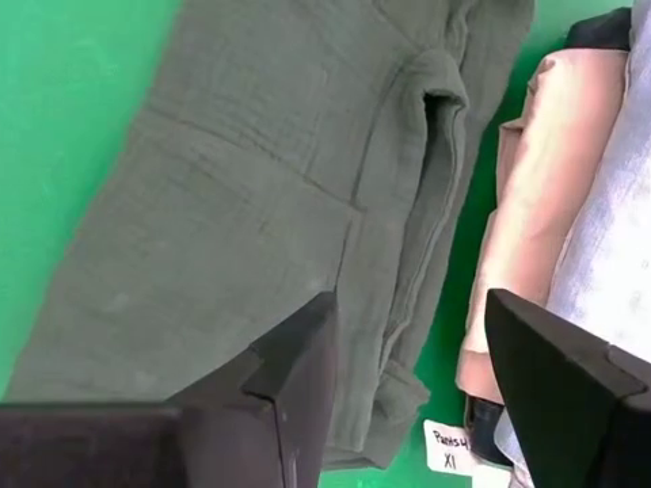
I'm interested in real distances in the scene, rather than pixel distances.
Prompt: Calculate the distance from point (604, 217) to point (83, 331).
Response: 29.0 centimetres

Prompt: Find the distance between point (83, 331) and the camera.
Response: 23.3 centimetres

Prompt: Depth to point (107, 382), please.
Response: 23.7 centimetres

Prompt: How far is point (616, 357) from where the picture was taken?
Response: 6.6 centimetres

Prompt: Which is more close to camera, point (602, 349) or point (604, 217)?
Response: point (602, 349)

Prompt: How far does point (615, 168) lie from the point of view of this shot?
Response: 24.4 centimetres

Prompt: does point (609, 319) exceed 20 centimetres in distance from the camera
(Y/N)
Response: Y

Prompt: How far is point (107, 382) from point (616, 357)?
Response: 23.9 centimetres

